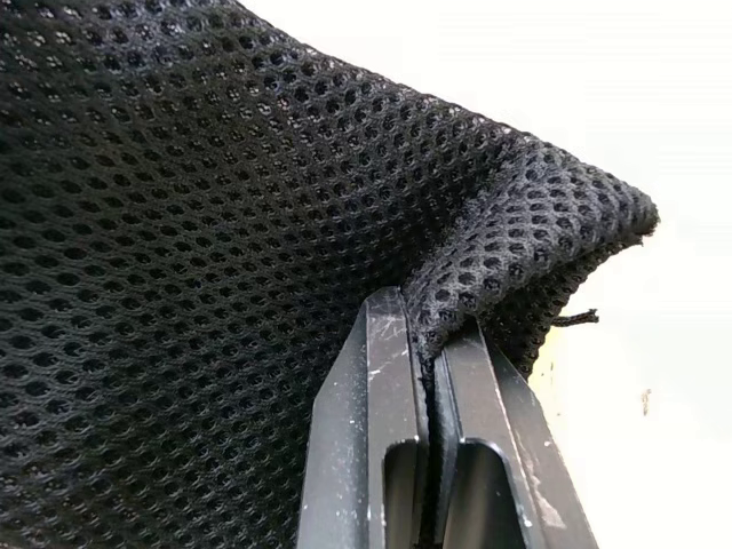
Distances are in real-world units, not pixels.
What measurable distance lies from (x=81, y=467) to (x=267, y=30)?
0.076 metres

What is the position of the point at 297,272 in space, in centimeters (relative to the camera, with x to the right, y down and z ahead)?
(-1.3, -0.1, 8.8)

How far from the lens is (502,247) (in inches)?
2.61

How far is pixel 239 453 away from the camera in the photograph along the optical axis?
0.276 feet

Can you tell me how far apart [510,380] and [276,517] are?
0.055 metres

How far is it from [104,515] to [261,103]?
0.073 metres

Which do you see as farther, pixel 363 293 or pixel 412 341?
pixel 363 293

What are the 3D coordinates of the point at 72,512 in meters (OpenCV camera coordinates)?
(-0.047, 0.038, 0.071)

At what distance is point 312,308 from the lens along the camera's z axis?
90mm

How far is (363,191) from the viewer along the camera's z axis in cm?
8.4

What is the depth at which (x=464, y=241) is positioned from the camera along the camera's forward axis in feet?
0.245

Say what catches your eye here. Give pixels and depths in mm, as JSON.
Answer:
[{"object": "black drawstring pouch", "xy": [206, 229], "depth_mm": 80}]

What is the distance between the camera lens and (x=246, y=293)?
0.276 feet

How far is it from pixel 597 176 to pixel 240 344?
0.068m

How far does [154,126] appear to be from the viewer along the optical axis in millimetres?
71

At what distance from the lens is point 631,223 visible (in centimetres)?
6.8

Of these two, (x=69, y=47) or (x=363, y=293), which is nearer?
(x=69, y=47)
